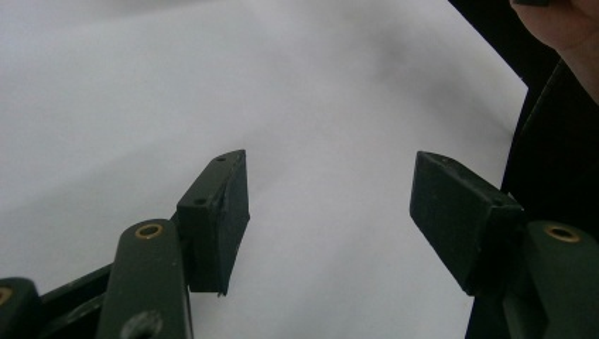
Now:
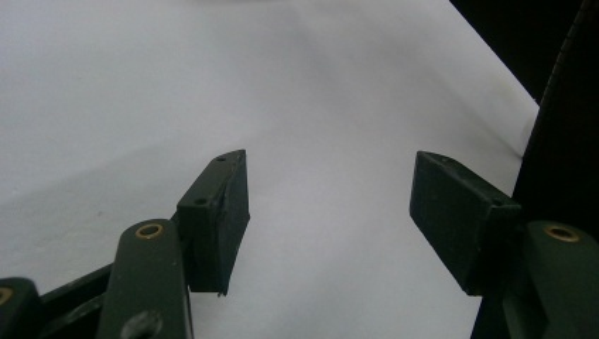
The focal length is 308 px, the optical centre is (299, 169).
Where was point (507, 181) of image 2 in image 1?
[497, 172]
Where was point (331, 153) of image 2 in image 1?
[294, 172]
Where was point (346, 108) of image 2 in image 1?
[312, 115]
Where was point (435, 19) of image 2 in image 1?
[412, 0]
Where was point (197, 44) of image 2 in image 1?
[126, 62]
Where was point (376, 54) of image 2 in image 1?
[345, 48]
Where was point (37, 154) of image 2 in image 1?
out of view
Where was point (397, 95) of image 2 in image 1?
[371, 92]
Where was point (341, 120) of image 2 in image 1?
[305, 131]
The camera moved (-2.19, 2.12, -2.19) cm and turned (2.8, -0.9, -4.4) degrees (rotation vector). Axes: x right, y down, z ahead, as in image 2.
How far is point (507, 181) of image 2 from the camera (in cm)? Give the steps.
Same point in image 1: (497, 172)
Lens distortion: small
Corrected for the turn = (497, 172) rotated by (-2.8, 0.9, 4.4) degrees = (503, 203)
Parallax in y = 203 − 181 = 22 px
Pixels from centre = 203 − 169 = 34 px
Depth = (focal length × move down − pixels from centre × move ahead) / parallax = (308 × 2.12 − 34 × (-2.19)) / 22 = (652.96 − (-74.46)) / 22 = 727.42 / 22 = 33.1 cm
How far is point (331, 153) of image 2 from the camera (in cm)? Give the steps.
Same point in image 1: (294, 172)
Lens distortion: small
Corrected for the turn = (294, 172) rotated by (-2.8, 0.9, 4.4) degrees = (298, 187)
Parallax in y = 187 − 153 = 34 px
Pixels from centre = 187 − 169 = 18 px
Depth = (focal length × move down − pixels from centre × move ahead) / parallax = (308 × 2.12 − 18 × (-2.19)) / 34 = (652.96 − (-39.42)) / 34 = 692.38 / 34 = 20.4 cm
